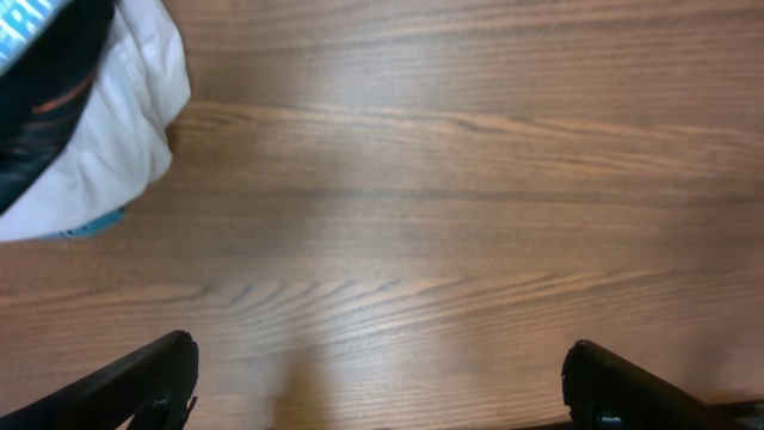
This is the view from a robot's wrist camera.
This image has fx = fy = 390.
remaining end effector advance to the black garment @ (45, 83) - 0.151 metres.
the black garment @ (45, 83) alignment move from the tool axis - Left 0.185 metres, up 0.045 metres.
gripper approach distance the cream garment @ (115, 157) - 0.183 metres.
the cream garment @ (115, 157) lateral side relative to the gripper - Left.
